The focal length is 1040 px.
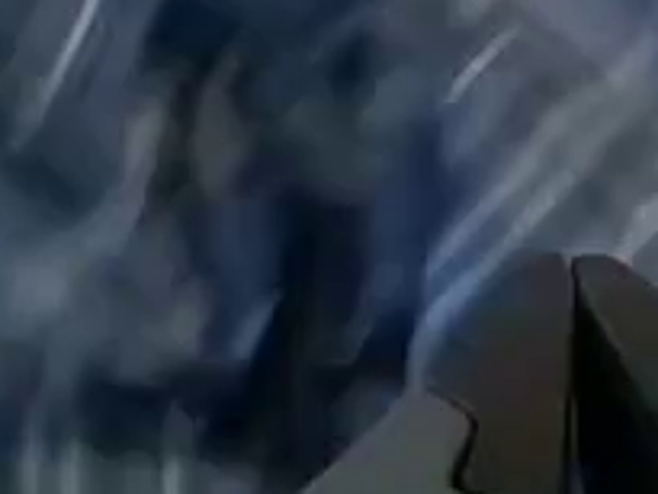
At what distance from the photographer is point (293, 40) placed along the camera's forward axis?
22.1 centimetres

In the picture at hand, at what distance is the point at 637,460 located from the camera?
7.8 centimetres

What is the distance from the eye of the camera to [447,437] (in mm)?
67

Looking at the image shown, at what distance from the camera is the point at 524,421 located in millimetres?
68
